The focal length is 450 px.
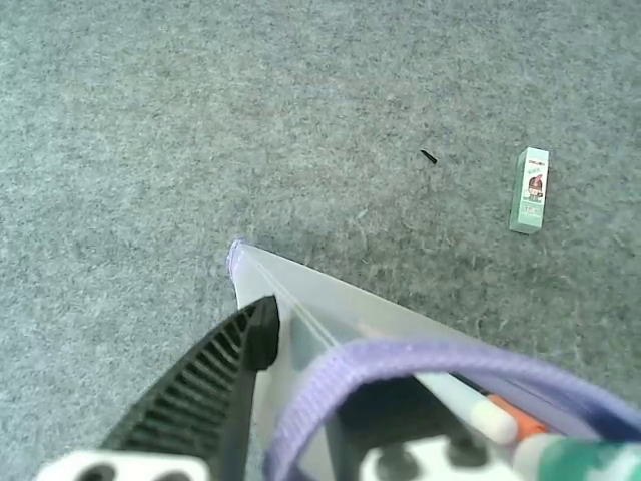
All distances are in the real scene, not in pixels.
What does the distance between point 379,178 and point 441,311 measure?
0.290ft

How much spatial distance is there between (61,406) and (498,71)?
0.32m

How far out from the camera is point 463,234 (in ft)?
0.91

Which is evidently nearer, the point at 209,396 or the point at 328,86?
the point at 209,396

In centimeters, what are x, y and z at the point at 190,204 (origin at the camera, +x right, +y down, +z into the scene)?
(-7.0, -1.8, 26.6)

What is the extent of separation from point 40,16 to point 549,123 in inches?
12.20

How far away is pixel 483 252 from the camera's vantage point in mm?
278

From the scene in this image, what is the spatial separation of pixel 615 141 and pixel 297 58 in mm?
205

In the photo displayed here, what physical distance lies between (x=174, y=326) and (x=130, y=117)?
0.12 meters

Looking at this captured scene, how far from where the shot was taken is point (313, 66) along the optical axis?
0.27 metres

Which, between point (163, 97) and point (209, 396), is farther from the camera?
point (163, 97)

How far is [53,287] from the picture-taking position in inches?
10.23

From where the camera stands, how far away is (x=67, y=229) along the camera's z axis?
10.27 inches

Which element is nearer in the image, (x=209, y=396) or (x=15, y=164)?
(x=209, y=396)

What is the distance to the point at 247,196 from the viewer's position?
0.27m

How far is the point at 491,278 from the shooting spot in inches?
10.98

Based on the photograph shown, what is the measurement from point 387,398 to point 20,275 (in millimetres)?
250

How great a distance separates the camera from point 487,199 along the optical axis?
27.8 centimetres

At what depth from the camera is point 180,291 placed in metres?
0.27

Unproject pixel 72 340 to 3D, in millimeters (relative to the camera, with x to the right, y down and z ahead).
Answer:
(-136, 59, 260)

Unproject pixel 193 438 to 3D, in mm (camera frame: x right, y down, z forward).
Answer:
(-20, 35, 79)
